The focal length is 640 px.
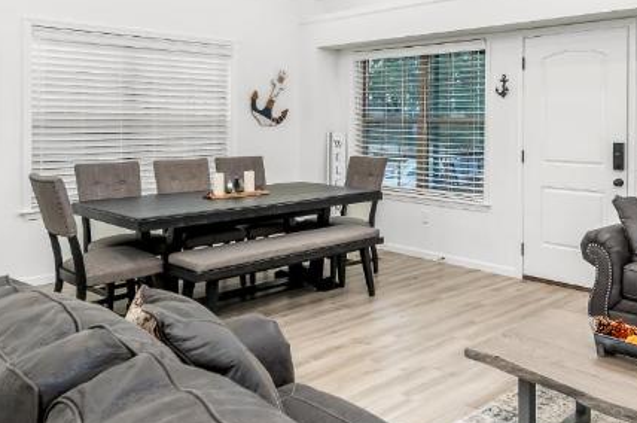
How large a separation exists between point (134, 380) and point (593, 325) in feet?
6.48

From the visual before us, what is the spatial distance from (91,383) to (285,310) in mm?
3496

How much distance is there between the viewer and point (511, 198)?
206 inches

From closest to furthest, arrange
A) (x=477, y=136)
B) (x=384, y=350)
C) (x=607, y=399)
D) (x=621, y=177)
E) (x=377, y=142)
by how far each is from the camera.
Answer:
(x=607, y=399), (x=384, y=350), (x=621, y=177), (x=477, y=136), (x=377, y=142)

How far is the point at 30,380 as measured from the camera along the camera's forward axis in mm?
1215

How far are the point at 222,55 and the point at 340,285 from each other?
103 inches

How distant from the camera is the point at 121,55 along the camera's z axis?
569cm

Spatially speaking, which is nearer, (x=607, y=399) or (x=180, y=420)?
(x=180, y=420)

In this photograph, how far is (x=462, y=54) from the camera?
5510mm

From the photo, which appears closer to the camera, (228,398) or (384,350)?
(228,398)

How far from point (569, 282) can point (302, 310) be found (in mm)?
2075

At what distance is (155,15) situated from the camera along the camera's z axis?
19.1 feet

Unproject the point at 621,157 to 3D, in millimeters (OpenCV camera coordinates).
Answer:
(2228, -392, 4368)

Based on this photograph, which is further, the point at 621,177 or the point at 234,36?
the point at 234,36

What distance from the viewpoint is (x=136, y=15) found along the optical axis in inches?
225

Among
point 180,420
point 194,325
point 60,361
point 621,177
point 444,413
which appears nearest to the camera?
point 180,420

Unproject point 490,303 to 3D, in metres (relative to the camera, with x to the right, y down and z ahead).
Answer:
(1.26, 0.64, 4.56)

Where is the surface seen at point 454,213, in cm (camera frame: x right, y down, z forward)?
(128, 0, 577)

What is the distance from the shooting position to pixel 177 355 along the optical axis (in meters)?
1.50

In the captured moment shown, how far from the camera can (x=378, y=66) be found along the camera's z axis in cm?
637

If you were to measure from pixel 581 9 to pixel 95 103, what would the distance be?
399cm

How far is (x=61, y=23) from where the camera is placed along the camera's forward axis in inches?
210

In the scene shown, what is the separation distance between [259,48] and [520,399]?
16.1 ft
